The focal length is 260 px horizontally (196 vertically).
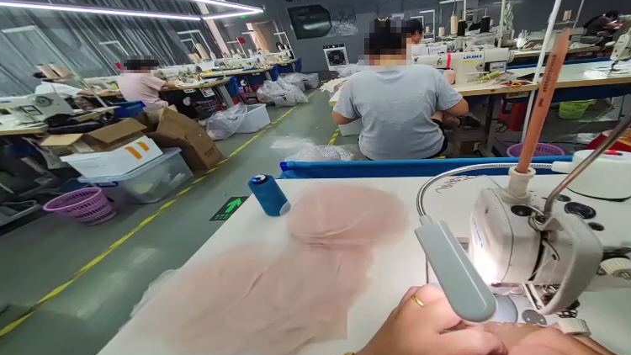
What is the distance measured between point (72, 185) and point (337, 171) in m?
2.57

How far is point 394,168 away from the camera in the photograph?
66.7cm

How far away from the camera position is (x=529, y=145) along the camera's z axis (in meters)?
0.14

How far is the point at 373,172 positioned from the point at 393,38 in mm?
775

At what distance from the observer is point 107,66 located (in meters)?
4.88

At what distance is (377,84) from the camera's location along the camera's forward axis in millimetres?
904

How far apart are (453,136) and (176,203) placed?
213.1 centimetres

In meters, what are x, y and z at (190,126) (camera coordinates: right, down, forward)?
(-1.016, -0.575, 2.454)

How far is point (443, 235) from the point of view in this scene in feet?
0.60

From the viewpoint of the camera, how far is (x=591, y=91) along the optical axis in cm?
125.5

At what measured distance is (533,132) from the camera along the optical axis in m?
0.13

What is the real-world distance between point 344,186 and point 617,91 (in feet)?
6.84

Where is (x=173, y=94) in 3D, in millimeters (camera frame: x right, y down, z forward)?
(-1490, -1205, 3167)

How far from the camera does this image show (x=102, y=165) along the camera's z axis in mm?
2010

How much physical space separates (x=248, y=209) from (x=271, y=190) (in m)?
0.11

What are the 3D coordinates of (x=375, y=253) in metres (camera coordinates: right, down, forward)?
(0.091, 0.151, 0.392)

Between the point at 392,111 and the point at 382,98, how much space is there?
7.5cm

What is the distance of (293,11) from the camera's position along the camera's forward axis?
5.59 meters
